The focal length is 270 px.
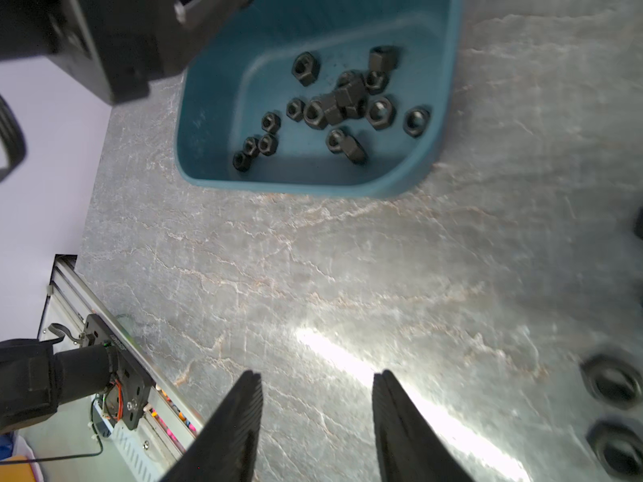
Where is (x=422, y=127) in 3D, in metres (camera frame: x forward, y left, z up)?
(0.198, -0.073, 0.078)

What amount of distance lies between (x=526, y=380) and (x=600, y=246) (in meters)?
0.082

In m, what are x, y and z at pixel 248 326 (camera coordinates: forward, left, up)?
(0.274, 0.075, -0.081)

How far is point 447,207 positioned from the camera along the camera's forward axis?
193 millimetres

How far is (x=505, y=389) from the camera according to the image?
0.556ft

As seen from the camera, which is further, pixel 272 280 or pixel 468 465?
pixel 272 280

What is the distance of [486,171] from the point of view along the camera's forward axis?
183 mm

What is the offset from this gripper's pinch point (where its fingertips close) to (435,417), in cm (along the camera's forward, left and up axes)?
(9.0, -7.9, -6.2)

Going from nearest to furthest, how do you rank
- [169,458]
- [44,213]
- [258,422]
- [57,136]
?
[258,422] < [169,458] < [57,136] < [44,213]

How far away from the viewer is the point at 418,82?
0.677 ft

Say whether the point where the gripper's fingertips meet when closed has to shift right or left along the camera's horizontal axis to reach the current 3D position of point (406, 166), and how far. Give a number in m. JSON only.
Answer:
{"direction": "right", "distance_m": 0.048}

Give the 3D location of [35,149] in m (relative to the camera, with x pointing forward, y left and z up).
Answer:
(0.449, 0.499, 0.149)

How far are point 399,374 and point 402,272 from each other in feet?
0.224

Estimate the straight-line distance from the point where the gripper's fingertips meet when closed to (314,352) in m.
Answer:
0.145

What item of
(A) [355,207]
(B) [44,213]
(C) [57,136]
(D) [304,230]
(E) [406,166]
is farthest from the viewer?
(B) [44,213]

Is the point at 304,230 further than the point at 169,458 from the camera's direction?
No

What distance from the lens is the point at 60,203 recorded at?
50.6 centimetres

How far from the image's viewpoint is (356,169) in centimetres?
22.7

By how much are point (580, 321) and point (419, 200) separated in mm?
111

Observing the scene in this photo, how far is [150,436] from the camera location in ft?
1.100

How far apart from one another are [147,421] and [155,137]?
36.4cm

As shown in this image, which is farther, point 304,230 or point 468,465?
point 304,230

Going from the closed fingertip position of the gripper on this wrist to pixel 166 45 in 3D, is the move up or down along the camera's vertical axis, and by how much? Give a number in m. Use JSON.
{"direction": "up", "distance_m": 0.115}

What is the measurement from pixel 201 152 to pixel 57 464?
58.3cm

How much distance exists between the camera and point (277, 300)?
0.850ft

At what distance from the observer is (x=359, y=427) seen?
0.694 ft

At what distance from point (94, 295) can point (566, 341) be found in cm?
60.8
